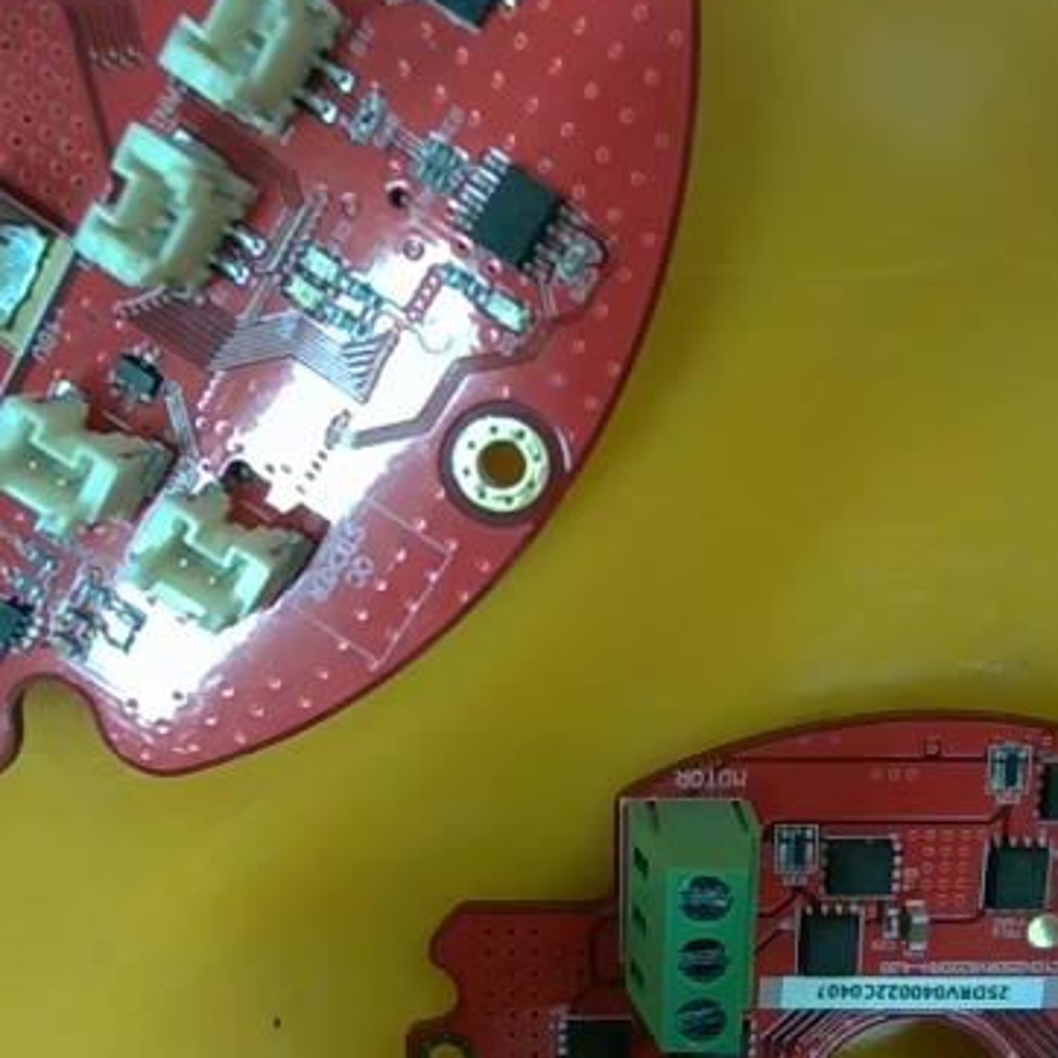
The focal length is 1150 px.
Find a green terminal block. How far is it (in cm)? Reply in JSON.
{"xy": [691, 884], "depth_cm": 9.0}
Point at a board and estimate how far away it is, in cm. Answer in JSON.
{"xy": [413, 293], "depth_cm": 7.1}
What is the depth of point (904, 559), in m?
0.094
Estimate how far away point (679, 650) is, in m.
0.096
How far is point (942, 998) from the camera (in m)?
0.105
